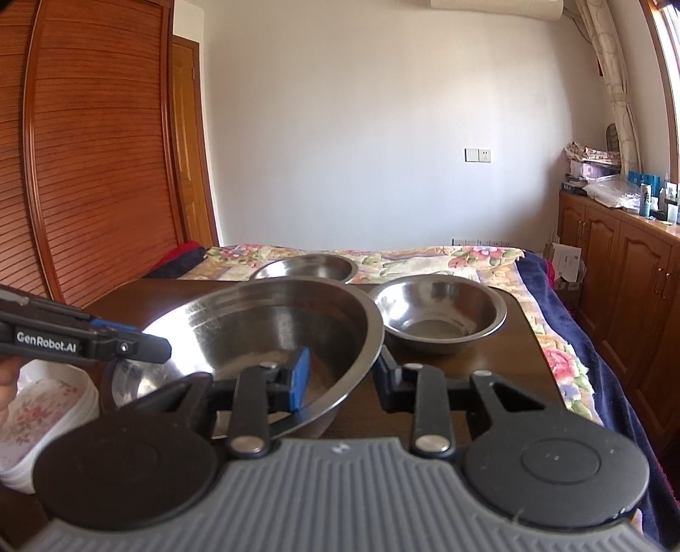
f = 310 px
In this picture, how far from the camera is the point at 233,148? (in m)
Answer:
Approximately 2.091 m.
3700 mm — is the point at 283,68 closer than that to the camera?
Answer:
Yes.
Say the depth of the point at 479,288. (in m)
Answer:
0.296 m from the camera.
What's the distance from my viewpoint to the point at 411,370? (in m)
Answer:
Maybe 0.098 m.
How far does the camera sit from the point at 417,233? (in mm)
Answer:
Roughly 2010 mm.
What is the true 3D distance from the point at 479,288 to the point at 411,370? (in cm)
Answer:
roughly 23.0 cm
